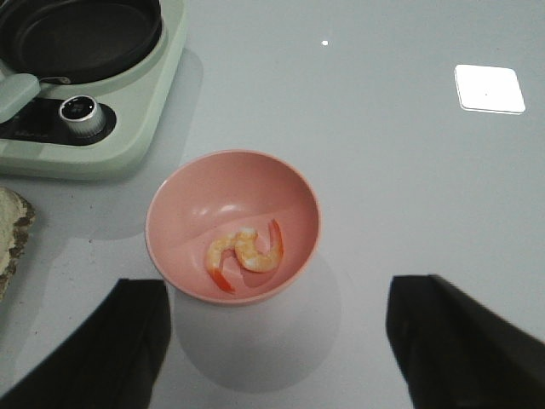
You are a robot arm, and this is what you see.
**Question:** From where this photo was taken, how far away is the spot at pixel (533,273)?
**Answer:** 36.4cm

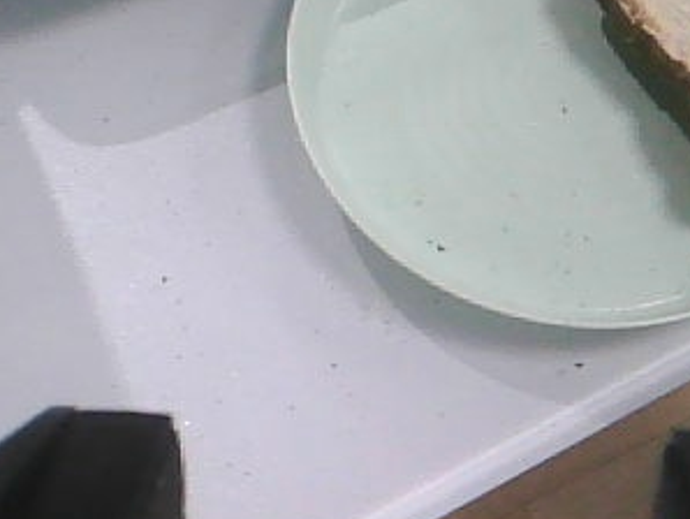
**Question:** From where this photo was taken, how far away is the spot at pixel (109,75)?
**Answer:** 37.9cm

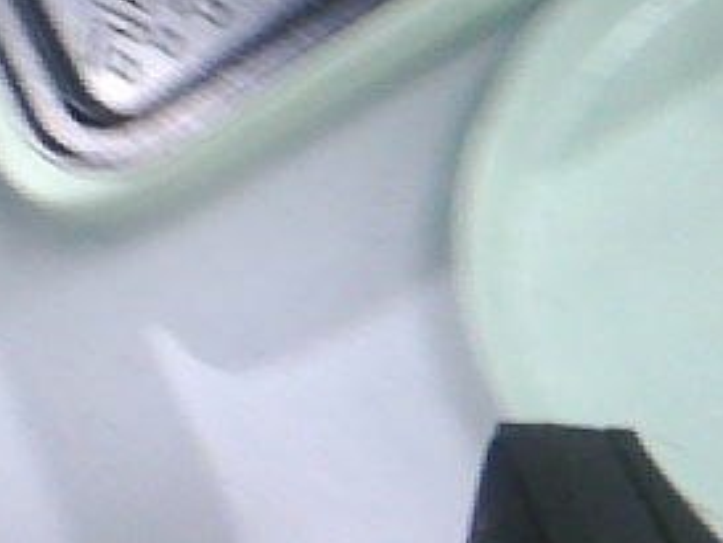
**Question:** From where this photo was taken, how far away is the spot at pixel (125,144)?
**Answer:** 29.7cm

